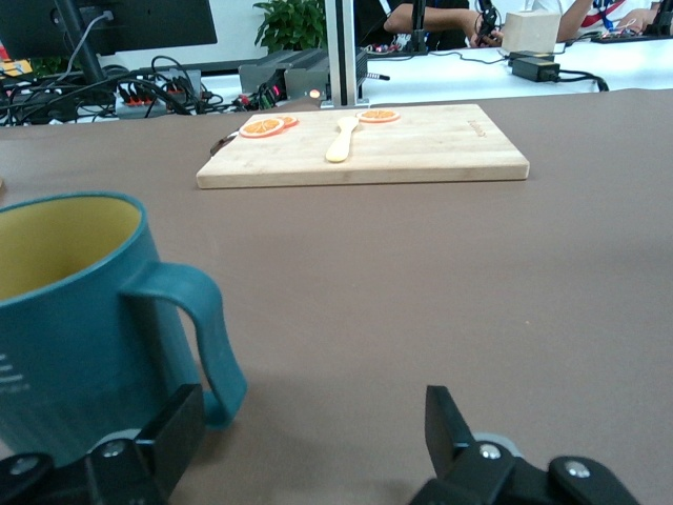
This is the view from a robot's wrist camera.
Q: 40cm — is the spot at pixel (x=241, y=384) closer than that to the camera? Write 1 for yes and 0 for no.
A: 1
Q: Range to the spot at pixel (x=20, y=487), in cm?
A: 9.4cm from the camera.
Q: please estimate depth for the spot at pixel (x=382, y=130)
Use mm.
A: It's 498mm away.
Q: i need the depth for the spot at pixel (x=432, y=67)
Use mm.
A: Maybe 997mm.
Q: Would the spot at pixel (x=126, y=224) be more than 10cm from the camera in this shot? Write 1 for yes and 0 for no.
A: 1
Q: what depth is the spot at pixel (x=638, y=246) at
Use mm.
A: Its depth is about 285mm.
